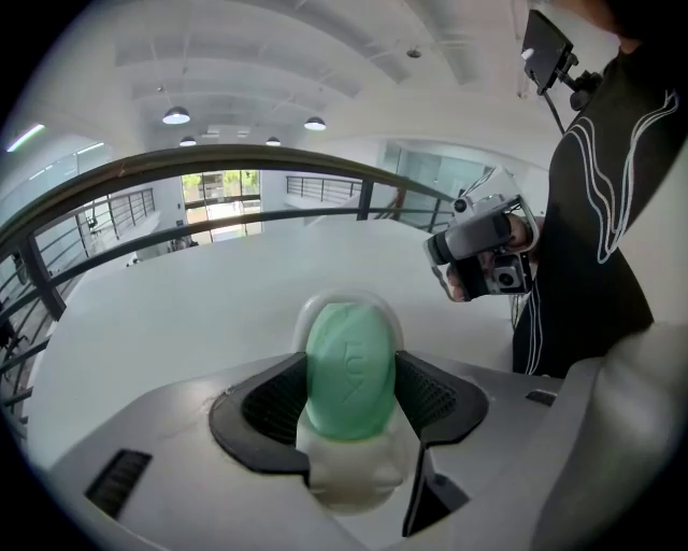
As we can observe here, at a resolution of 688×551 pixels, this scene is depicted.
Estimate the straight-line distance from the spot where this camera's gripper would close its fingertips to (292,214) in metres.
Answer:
0.607

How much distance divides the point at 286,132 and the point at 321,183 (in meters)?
2.540

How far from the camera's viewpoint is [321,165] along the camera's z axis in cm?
50.7

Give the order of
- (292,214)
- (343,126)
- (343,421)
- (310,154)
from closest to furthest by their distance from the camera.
(343,421) < (310,154) < (292,214) < (343,126)

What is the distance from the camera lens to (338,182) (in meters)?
4.973

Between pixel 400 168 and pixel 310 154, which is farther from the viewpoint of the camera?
pixel 400 168

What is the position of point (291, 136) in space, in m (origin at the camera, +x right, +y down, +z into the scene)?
(-2.101, -5.262, 4.872)

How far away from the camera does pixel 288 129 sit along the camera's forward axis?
4.685 m

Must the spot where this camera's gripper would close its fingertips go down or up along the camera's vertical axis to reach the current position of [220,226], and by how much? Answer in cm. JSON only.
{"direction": "up", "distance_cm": 20.3}

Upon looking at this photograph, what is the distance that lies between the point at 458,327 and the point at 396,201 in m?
3.854

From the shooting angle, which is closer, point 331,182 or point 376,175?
point 376,175

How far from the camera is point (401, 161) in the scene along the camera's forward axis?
4.495 metres

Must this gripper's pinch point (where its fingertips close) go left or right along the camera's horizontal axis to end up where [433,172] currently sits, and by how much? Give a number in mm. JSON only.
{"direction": "right", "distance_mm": 2613}

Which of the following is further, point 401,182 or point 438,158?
point 438,158

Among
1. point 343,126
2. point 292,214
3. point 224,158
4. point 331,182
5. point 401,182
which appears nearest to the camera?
point 224,158

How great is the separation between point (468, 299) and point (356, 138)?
523.7cm

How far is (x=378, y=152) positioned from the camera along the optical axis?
3615 mm

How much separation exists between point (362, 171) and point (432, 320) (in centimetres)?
67.4

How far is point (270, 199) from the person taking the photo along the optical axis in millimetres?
6419

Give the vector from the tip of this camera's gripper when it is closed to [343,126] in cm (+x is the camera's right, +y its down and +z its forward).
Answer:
(-12.3, -437.8, 364.5)

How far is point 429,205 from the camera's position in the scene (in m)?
4.195

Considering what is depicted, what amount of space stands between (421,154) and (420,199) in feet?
5.155

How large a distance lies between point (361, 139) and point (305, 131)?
250.4 cm

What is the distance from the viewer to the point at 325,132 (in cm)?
420.2

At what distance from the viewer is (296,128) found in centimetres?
468.4

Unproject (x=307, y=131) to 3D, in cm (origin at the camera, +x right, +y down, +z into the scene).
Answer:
(-139.3, -506.6, 456.6)

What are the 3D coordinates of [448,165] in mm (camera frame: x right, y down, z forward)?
(2964, -3217, 3768)
